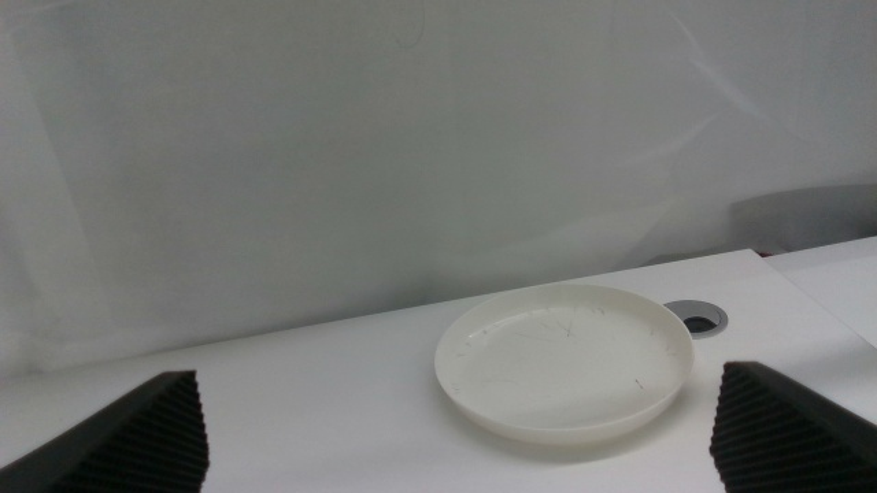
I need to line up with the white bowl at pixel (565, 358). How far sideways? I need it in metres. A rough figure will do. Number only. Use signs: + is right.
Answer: 0.09
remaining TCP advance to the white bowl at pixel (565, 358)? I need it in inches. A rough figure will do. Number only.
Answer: 12
